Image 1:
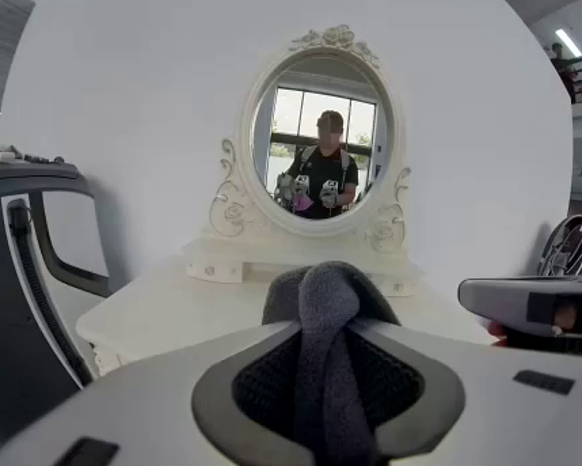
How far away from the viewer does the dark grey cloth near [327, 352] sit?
91 millimeters
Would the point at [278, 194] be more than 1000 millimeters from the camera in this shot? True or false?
False
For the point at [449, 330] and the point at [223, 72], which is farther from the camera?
The point at [223, 72]
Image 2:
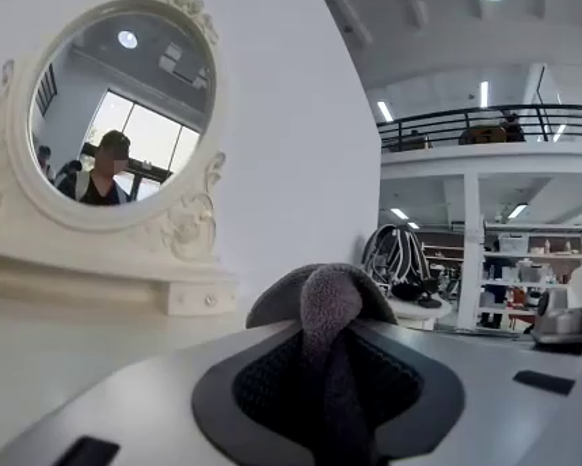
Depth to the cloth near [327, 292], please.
95 millimeters
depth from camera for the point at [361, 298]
97 millimeters
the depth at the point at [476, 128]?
2471 millimeters
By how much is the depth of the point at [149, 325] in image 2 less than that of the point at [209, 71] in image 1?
208 millimeters
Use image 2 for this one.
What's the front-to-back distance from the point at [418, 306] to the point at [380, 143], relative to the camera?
890 millimeters
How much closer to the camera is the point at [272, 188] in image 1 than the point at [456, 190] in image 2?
2316 millimeters
